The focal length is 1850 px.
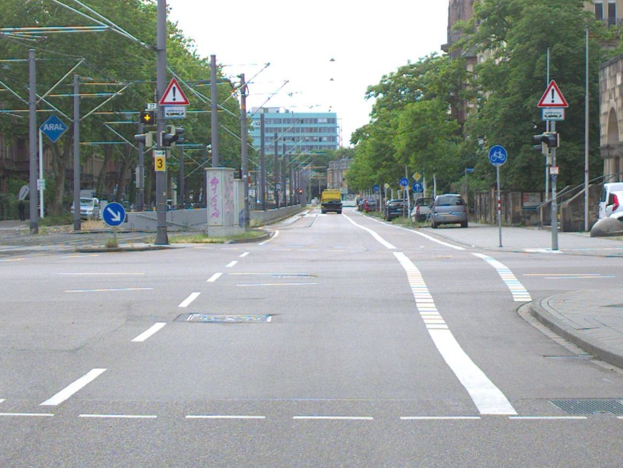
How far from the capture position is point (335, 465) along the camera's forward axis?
1012cm

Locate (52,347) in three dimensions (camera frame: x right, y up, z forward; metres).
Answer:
(-2.49, -1.08, 17.84)

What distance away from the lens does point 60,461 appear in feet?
33.3

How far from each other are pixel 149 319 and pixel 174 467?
12.2 meters

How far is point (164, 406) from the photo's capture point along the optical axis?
1306cm

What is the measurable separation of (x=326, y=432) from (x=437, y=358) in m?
6.05

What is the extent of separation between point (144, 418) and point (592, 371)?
5384mm

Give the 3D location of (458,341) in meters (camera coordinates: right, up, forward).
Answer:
(1.59, -1.15, 19.94)

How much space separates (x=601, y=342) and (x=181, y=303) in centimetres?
803

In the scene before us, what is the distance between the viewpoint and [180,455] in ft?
34.7

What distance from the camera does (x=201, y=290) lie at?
27.9 m

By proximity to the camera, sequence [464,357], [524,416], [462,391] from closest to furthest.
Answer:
[524,416] → [462,391] → [464,357]

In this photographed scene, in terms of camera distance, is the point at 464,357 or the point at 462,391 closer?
the point at 462,391

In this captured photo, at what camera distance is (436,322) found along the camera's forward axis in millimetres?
22544

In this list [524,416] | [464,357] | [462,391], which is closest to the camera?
[524,416]

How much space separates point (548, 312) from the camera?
23582mm

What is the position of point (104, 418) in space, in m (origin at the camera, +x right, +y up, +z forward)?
(-1.35, -1.20, 12.20)

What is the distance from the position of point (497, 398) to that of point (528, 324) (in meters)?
8.66

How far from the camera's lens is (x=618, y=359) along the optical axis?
17799mm

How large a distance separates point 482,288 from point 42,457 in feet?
62.2

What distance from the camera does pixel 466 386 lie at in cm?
1460
